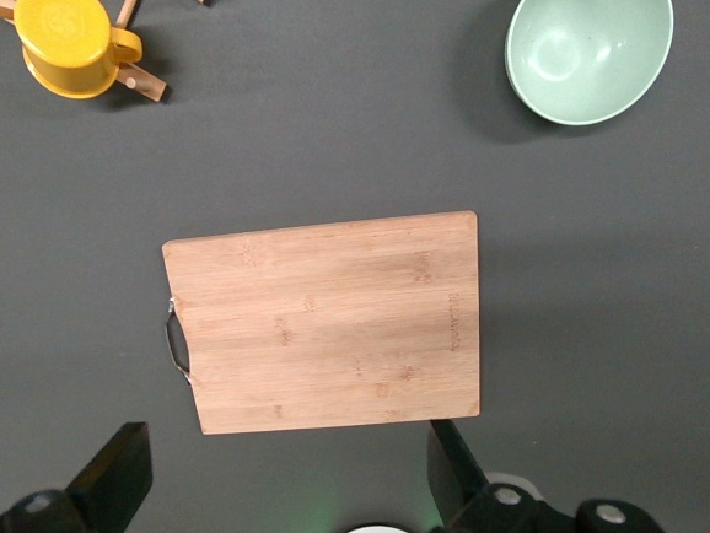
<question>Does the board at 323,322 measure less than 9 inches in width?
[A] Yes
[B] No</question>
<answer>B</answer>
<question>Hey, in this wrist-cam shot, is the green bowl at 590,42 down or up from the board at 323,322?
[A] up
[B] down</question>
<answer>A</answer>
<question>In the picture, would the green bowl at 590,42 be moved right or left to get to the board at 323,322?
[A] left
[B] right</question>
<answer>A</answer>
